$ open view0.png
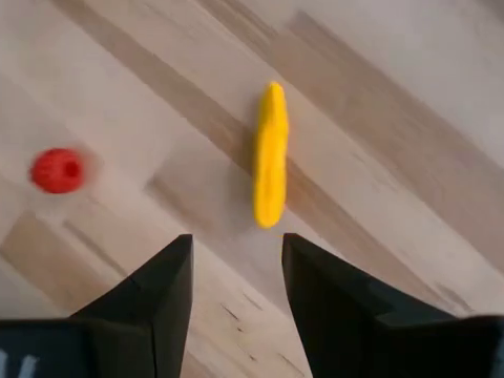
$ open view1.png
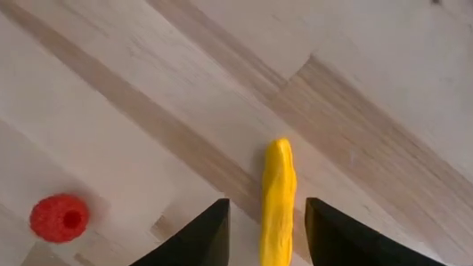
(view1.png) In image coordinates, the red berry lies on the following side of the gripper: left.
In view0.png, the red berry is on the left.
